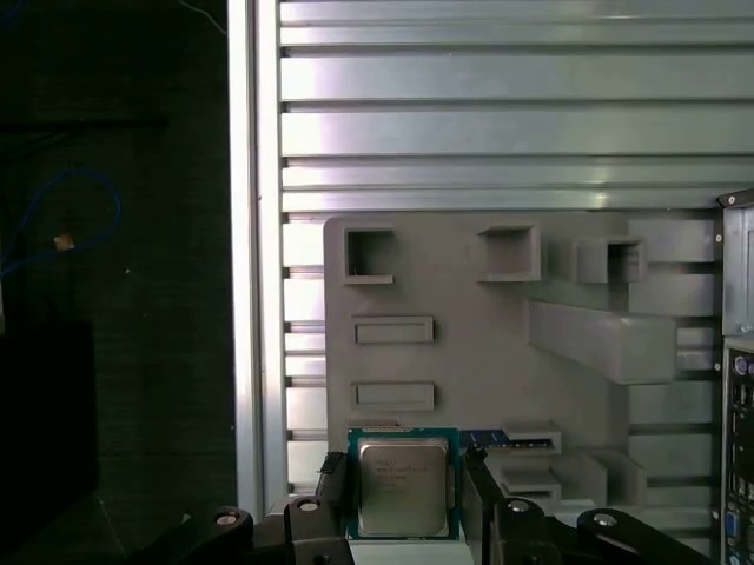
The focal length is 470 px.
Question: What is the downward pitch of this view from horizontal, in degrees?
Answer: 89

